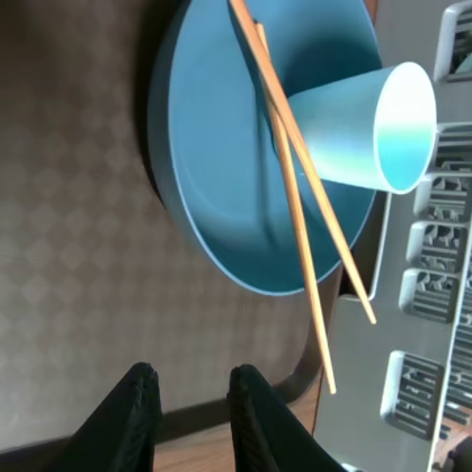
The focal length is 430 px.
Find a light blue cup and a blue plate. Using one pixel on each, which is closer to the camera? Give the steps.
Light blue cup: pixel (365, 116), depth ≈ 23.2 cm
Blue plate: pixel (213, 156), depth ≈ 26.9 cm
Comparison: 23.2 < 26.9
Answer: light blue cup
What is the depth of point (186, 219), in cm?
20.6
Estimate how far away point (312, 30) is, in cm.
28.8
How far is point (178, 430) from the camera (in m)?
0.273
